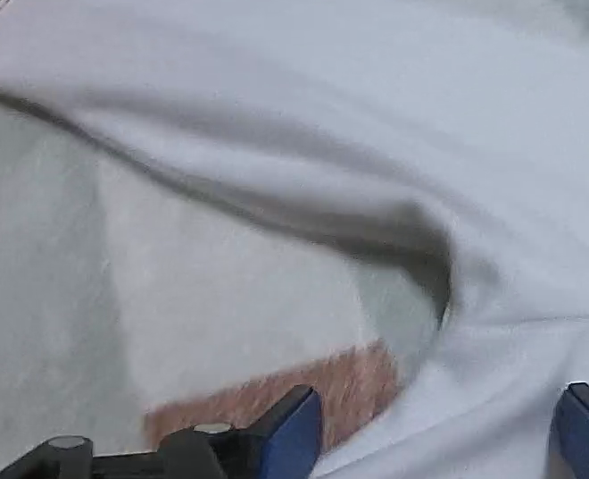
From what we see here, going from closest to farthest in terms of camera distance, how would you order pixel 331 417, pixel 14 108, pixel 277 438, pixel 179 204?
pixel 277 438 < pixel 331 417 < pixel 179 204 < pixel 14 108

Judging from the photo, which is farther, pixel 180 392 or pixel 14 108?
pixel 14 108

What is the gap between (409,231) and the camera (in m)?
0.188

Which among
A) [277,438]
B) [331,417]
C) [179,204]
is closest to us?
[277,438]

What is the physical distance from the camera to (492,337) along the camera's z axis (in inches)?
6.00

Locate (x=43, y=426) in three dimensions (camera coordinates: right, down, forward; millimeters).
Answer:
(-71, 49, 169)

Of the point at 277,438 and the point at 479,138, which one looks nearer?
the point at 277,438

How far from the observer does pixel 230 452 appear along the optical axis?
101mm

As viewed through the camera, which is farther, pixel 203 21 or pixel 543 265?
pixel 203 21

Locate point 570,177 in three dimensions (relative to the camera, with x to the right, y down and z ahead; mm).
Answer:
(89, -21, 203)

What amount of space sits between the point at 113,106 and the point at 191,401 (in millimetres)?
117

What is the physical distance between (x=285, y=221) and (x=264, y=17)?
4.44 inches

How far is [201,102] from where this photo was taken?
224 millimetres

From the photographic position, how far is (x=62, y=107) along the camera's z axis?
243 millimetres

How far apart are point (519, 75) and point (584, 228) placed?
79mm

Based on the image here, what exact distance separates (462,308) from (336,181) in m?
0.056

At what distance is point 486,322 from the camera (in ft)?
0.518

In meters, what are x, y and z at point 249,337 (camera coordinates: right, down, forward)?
(-0.013, 0.026, 0.180)

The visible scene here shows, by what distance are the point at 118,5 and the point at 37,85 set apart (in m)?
0.059

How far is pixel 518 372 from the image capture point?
5.63 inches

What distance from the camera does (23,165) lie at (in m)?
0.232

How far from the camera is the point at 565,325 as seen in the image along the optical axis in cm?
15.2

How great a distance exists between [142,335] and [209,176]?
5.6 cm
